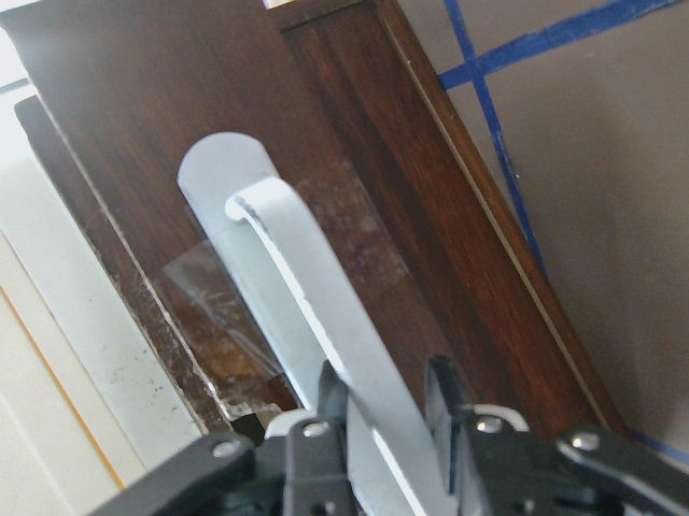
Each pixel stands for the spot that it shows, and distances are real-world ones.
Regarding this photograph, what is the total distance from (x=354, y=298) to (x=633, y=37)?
14.6 cm

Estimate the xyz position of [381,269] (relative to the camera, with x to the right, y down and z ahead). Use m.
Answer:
(0.010, 0.005, 0.173)

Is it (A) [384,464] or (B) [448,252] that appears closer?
(A) [384,464]

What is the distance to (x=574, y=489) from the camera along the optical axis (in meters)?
0.094

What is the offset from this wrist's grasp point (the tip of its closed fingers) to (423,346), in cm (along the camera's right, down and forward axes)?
(1.3, -0.7, 1.6)

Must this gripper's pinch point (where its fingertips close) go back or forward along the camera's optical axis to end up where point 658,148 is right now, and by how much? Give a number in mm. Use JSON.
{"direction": "forward", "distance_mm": 38}

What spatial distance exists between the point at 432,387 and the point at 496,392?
5.94 inches

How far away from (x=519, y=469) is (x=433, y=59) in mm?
247

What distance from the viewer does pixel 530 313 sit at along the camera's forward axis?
0.290 meters

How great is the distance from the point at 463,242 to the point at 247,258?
0.166 m

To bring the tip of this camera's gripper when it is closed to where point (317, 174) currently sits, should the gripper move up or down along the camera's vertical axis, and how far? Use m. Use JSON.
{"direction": "up", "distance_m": 0.066}

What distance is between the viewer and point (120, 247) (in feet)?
0.769

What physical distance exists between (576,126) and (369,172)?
0.104 m

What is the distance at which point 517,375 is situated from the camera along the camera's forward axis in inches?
11.18

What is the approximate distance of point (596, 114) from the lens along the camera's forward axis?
0.213 meters

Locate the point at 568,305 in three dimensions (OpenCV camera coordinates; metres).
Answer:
(0.126, 0.029, 0.293)

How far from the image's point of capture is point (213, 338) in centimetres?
15.4

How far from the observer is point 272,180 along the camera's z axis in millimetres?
136

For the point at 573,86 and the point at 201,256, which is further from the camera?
the point at 573,86

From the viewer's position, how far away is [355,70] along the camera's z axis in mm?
278

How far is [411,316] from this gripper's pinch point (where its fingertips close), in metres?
0.025

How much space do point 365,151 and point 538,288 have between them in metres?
0.127

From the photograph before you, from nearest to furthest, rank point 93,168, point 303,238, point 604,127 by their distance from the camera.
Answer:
point 303,238 → point 93,168 → point 604,127

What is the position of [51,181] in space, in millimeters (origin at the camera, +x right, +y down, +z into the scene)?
(-139, -35, 232)

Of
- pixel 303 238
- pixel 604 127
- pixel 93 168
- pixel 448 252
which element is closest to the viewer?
pixel 303 238

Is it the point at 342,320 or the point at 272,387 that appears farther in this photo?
the point at 272,387

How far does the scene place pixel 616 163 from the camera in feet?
0.712
